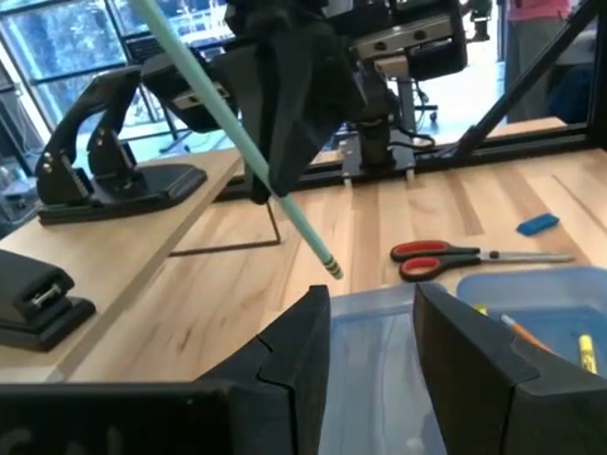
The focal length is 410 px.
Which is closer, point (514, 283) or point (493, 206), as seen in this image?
point (514, 283)

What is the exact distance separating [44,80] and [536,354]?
500.5 centimetres

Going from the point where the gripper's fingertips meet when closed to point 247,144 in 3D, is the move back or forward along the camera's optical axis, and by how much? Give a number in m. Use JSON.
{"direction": "forward", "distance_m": 0.068}

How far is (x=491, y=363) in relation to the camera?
0.204ft

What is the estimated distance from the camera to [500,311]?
376 millimetres

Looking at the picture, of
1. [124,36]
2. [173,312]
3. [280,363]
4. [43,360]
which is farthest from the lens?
[124,36]

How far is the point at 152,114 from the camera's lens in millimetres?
4346

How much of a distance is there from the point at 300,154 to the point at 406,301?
25.1 cm

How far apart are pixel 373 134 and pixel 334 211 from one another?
0.16 m

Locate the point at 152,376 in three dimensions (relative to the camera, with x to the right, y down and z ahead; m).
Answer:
(-0.150, 0.148, 0.416)

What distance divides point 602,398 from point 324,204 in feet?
2.08

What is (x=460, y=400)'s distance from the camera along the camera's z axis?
0.07 m

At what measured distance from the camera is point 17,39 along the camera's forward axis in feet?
13.04

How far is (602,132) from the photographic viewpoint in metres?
0.62

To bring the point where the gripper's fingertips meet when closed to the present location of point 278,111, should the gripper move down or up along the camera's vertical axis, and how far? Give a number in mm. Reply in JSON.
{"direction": "up", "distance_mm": 77}

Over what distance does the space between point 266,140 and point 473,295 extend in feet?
0.89

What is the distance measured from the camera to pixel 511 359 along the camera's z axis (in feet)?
0.21

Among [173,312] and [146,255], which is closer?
[146,255]

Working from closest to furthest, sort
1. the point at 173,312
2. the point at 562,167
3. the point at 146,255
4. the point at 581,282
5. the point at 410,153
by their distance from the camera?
the point at 146,255 < the point at 581,282 < the point at 173,312 < the point at 562,167 < the point at 410,153

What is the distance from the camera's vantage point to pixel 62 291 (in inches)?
9.78

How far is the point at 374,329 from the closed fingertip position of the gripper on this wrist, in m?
0.30

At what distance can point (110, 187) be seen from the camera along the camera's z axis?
0.44 metres

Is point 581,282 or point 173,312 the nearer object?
point 581,282

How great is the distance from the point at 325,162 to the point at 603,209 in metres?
0.45

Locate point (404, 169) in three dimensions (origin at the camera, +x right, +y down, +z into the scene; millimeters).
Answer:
(171, -97, 685)

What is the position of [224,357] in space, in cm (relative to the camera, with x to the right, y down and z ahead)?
(-7.8, 13.0, 41.6)

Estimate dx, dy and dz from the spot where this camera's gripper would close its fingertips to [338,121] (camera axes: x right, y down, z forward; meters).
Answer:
(0.002, -0.078, 0.118)
